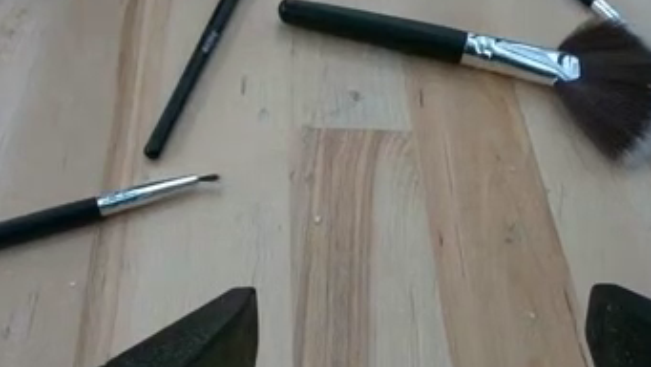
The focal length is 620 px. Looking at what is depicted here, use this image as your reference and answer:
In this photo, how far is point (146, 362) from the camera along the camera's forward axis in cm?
7.7

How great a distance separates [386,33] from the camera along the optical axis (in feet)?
0.753

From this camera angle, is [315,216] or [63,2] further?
[63,2]

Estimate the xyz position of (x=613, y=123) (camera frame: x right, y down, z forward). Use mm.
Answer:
(102, -21, 211)

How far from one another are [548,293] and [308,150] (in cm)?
8.8

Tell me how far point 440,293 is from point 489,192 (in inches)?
1.68

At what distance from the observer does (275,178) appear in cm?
19.7

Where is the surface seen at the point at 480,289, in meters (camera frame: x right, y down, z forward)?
(0.046, 0.031, 0.179)

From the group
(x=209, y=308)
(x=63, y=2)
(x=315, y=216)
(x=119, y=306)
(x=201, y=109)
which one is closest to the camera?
(x=209, y=308)

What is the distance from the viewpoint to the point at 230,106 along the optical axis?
0.212m

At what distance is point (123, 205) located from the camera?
183 millimetres

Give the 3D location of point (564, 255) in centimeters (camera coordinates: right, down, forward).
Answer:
(7.5, 2.3, 18.8)

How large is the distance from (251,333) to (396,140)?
12.1 centimetres

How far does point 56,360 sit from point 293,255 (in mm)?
67

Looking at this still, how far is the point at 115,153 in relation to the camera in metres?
0.197

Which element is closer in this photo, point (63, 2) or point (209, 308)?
point (209, 308)

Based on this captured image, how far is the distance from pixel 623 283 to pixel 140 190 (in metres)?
0.149

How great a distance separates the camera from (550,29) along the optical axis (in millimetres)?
252

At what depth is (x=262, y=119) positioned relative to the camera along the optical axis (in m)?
0.210

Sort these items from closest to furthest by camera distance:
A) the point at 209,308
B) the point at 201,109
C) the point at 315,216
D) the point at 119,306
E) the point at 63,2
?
1. the point at 209,308
2. the point at 119,306
3. the point at 315,216
4. the point at 201,109
5. the point at 63,2

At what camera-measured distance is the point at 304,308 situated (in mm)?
171

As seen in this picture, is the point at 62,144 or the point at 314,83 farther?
the point at 314,83

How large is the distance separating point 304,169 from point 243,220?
0.027 meters
